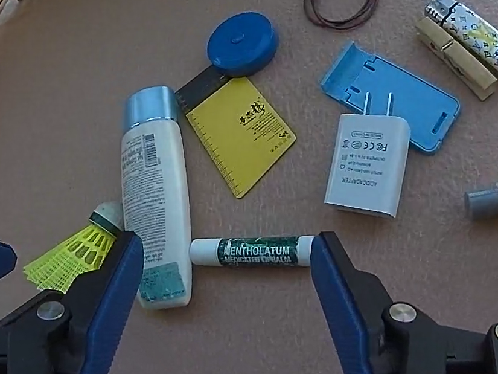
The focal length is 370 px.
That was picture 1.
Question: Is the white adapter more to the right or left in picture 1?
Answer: right

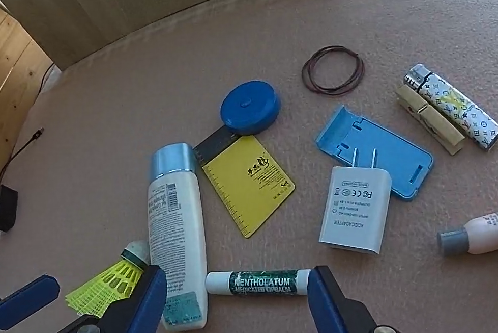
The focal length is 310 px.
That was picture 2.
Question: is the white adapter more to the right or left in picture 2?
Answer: right

